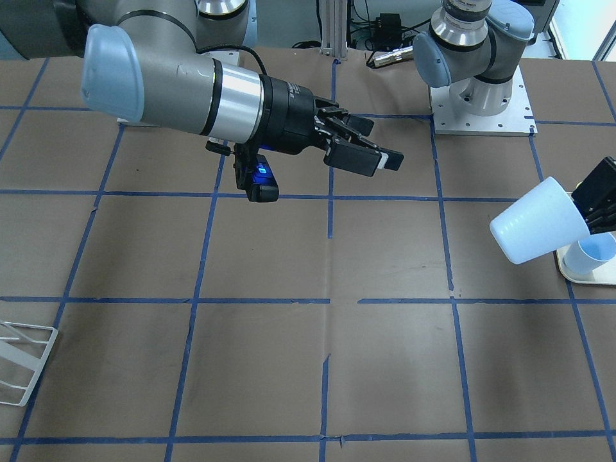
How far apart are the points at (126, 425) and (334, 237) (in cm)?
48.5
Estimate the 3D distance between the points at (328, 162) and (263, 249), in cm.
47.3
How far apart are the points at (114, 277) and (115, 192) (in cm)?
20.1
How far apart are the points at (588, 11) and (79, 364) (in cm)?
301.5
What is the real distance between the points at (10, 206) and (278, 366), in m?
0.661
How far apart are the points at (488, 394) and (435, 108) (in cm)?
67.1
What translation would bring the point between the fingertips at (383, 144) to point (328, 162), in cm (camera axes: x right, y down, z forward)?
-6.1, 3.8, -9.6
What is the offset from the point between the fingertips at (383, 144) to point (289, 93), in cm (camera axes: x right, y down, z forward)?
-10.2, -3.1, -10.4
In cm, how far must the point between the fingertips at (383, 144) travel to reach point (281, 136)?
14.9
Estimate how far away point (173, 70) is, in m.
0.399
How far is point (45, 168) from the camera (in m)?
0.976
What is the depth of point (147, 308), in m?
0.828
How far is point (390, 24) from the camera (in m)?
2.259
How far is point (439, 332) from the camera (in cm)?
82.9
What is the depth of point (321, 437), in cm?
73.5
